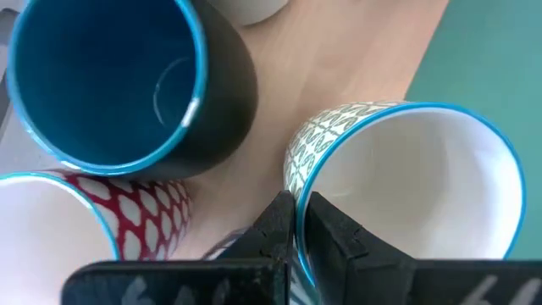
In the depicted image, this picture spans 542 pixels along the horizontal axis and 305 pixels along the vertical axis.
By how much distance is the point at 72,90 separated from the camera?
0.136 meters

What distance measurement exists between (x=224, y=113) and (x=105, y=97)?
79mm

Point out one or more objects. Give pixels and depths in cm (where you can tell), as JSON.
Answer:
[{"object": "green-patterned mug", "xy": [406, 181], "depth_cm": 15.2}, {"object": "dark blue mug", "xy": [111, 80], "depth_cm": 16.1}, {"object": "red-patterned mug", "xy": [94, 221]}]

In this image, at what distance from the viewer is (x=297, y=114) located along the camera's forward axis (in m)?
0.198

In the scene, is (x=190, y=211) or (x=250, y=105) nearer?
(x=250, y=105)

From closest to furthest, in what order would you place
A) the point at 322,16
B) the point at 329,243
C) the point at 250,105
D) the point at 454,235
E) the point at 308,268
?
1. the point at 329,243
2. the point at 308,268
3. the point at 454,235
4. the point at 250,105
5. the point at 322,16

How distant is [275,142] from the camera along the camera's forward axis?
0.203 m

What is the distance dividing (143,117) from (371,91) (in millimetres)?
159

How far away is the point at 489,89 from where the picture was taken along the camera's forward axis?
22.5 cm

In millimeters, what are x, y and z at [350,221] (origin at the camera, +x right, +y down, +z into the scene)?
(22, 19, 78)

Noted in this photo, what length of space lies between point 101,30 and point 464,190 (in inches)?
7.59

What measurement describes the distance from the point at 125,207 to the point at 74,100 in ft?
0.200

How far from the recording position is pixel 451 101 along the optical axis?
0.228 m

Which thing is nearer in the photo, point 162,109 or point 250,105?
point 250,105

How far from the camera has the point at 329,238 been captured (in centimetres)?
6.9

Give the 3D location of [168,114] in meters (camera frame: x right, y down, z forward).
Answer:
(-0.077, -0.030, 0.202)

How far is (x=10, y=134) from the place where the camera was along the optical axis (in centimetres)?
21.8

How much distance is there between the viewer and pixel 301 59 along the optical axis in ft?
0.641
